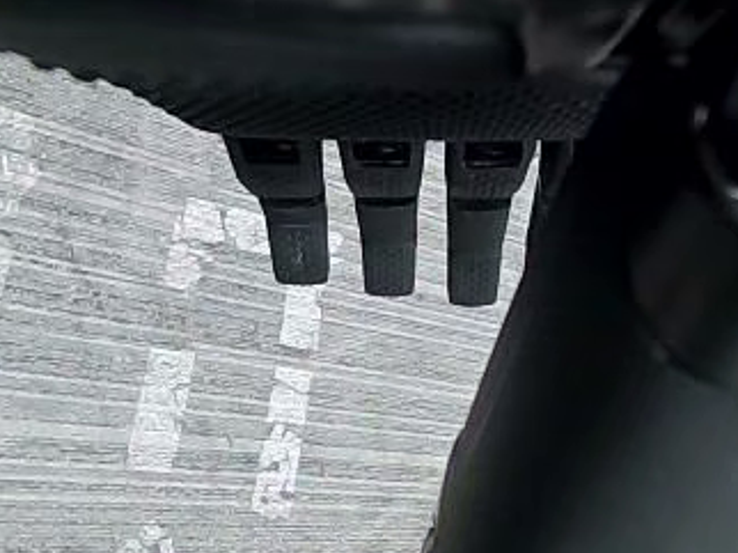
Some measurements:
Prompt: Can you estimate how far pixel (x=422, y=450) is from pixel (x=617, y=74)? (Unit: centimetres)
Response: 71.6

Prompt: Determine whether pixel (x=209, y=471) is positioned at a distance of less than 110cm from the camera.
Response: Yes

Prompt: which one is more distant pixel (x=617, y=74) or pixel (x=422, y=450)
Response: pixel (x=422, y=450)

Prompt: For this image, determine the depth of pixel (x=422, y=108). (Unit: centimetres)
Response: 7.4

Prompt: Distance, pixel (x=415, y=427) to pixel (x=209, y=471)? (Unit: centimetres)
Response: 22.5

